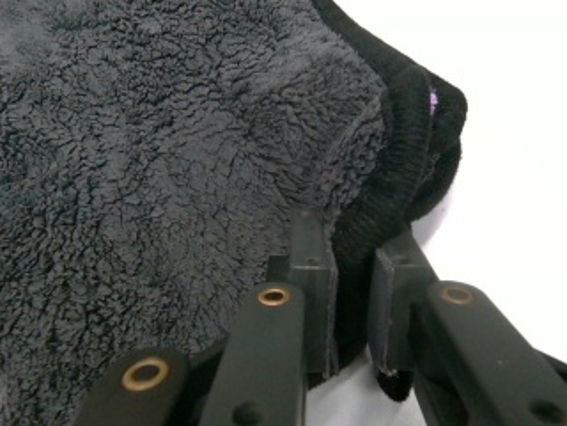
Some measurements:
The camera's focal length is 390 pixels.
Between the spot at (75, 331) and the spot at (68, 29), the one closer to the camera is the spot at (75, 331).
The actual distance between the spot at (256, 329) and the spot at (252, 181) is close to 0.046 m.
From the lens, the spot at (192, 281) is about 0.092 m away.
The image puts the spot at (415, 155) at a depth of 0.088 m.
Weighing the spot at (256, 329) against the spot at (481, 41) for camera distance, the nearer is the spot at (256, 329).
